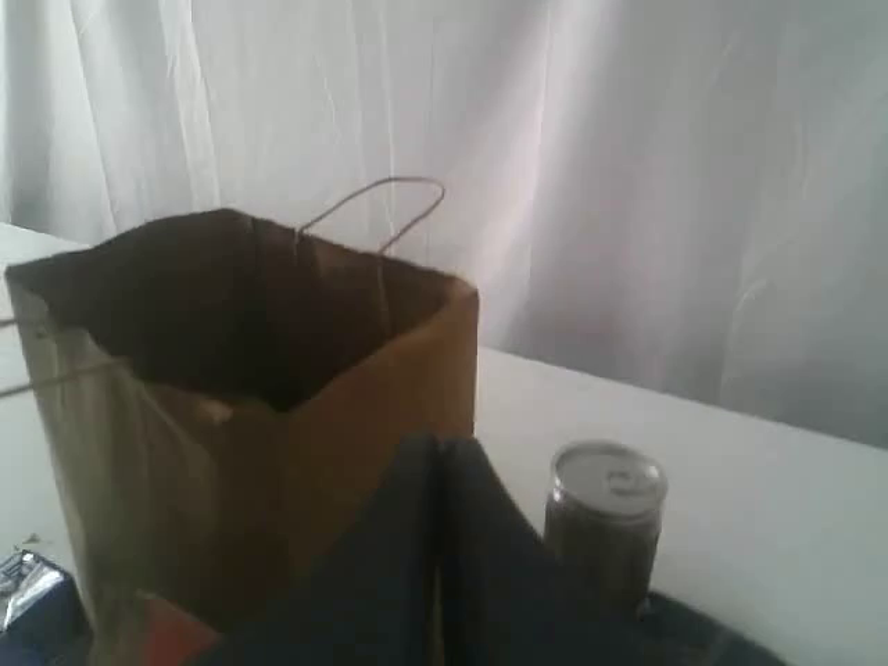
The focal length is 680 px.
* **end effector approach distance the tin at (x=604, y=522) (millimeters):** 243
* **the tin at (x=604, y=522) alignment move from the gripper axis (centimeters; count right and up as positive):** (10.2, -20.0)
